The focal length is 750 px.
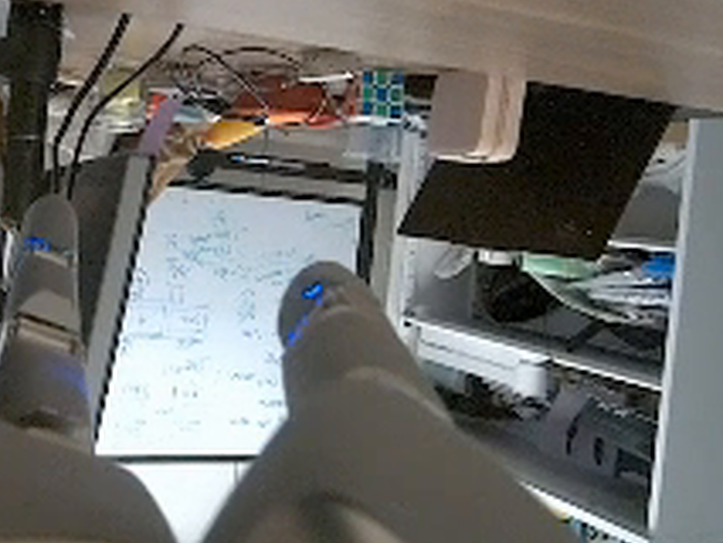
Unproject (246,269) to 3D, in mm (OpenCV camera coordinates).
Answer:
(-395, -2, 2644)

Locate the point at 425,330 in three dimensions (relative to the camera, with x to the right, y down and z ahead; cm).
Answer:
(20.3, 20.5, 321.2)

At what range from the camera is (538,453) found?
9.632 feet

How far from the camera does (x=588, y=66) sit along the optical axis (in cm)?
75.0

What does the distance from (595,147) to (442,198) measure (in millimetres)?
187

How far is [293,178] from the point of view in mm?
2742

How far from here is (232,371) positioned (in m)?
2.663

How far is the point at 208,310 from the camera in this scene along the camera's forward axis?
256.8 centimetres

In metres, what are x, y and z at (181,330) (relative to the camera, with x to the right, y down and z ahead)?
(-0.589, 0.191, 2.507)

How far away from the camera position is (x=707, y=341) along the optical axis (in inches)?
94.26

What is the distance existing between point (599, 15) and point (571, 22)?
22 mm

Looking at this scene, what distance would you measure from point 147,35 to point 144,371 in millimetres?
1836

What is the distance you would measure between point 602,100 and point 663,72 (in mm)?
273

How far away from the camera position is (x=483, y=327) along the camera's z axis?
3080mm

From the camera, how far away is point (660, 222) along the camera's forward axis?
2.571 m

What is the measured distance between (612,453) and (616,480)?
0.077 metres

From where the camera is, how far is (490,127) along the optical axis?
938 mm
